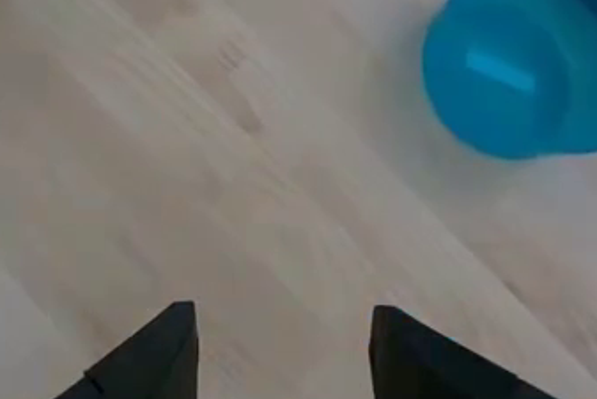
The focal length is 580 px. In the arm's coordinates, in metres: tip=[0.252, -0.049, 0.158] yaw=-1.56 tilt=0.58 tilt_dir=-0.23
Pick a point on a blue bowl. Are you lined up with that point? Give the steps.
Blue bowl: at (532, 43)
Going straight down, the gripper lands at: (187, 342)
Offset right in the image ≈ 0.197 m
Offset up in the image ≈ 0.169 m
Image right, in the arm's axes = (cos(yaw), sin(yaw)) = (cos(-1.56), sin(-1.56)) = (0.011, -1.000)
Image up, in the arm's axes = (-sin(yaw), cos(yaw)) = (1.000, 0.011)
Move = offset right × image right + offset up × image up = 0.197 × (0.011, -1.000) + 0.169 × (1.000, 0.011) = (0.171, -0.195) m
Goal = tip + move = (0.252, -0.049) + (0.171, -0.195) = (0.423, -0.244) m
Distance to move = √(0.171² + (-0.195)²) = 0.259 m
Lined up (within 0.02 m)? 0.259 ≥ 0.02, so no
